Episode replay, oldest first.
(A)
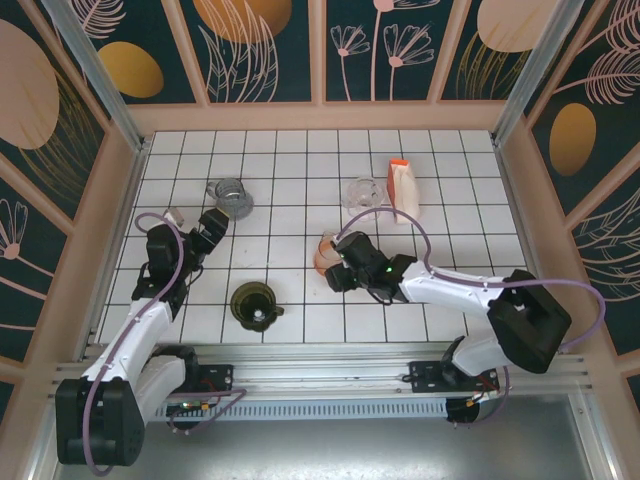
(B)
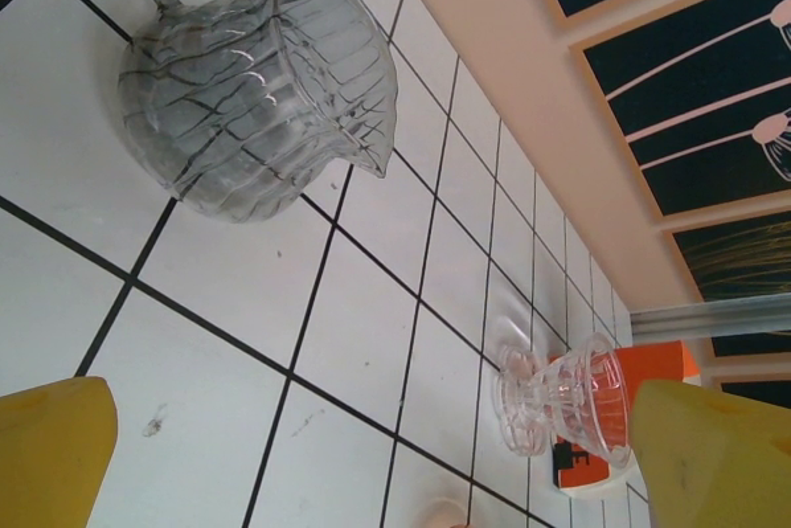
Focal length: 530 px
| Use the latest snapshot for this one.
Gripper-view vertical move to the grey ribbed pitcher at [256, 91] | up |
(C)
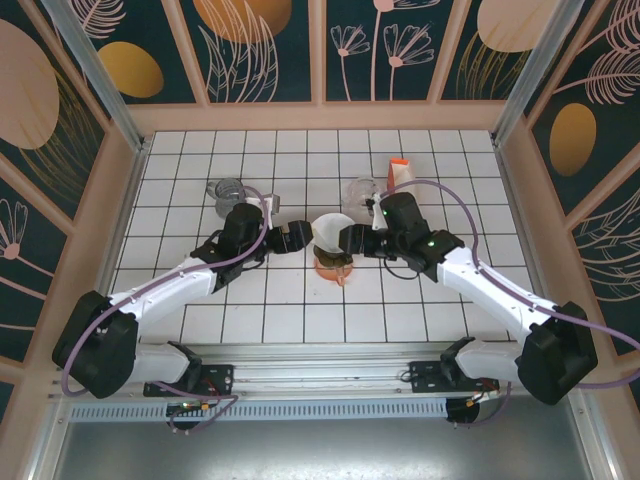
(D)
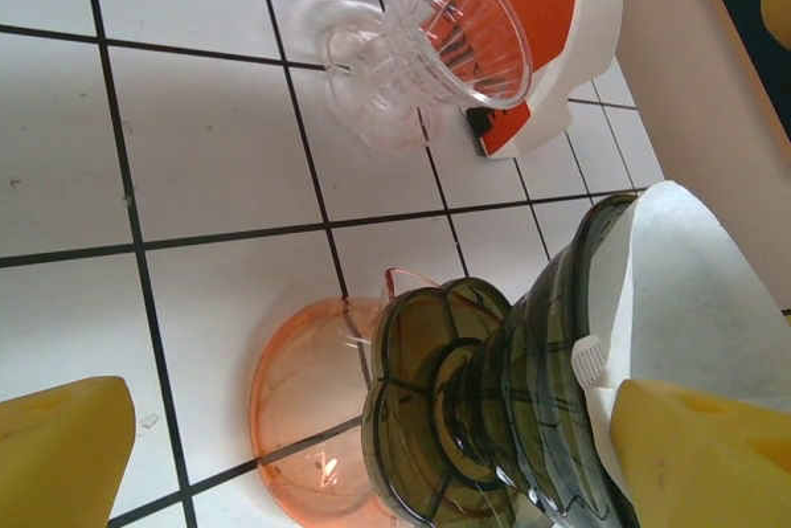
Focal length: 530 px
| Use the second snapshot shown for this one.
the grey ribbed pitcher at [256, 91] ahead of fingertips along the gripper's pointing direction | 13 cm |
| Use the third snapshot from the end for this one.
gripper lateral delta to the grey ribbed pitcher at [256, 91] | 4 cm to the left |
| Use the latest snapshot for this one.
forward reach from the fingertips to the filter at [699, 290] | 6 cm |
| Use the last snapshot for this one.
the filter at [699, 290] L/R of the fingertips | right |
